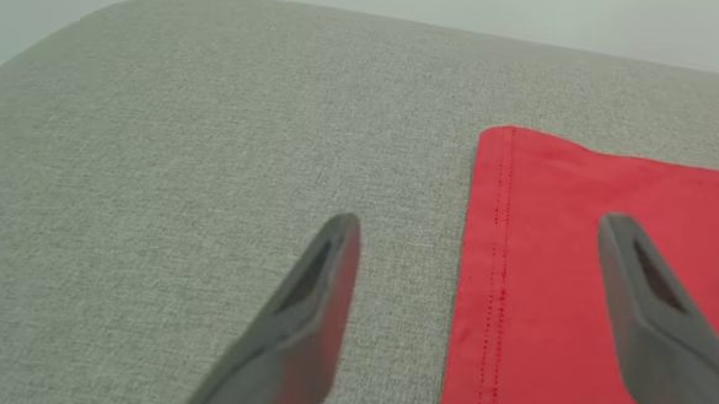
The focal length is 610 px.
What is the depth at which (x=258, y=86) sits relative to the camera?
0.326 metres

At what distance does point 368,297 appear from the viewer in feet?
0.699

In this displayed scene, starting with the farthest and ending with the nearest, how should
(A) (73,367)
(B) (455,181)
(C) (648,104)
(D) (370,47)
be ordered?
(D) (370,47) → (C) (648,104) → (B) (455,181) → (A) (73,367)

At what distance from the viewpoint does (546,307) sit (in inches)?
8.01

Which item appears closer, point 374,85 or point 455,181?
point 455,181

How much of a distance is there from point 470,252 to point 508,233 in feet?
0.061

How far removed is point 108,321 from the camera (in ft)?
0.699

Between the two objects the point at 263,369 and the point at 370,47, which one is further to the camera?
the point at 370,47

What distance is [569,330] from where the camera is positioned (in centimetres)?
19.7

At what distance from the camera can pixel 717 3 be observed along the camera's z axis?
19.71 inches

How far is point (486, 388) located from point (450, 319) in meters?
0.029

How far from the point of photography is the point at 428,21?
1.903 feet

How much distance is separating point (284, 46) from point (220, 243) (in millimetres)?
173

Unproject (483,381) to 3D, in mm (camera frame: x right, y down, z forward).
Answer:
(38, 56, 184)

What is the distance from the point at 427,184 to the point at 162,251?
0.105m

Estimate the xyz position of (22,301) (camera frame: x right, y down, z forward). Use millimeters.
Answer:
(-111, 33, 222)

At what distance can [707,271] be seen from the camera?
21.5 centimetres

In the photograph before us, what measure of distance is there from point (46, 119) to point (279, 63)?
11.7 centimetres

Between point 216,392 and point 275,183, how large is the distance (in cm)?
18.9

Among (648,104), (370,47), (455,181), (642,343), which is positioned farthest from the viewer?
(370,47)

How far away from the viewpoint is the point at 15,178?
0.903ft

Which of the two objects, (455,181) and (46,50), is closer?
(455,181)

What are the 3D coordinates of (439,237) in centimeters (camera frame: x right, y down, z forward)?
(3.1, 1.4, 23.3)
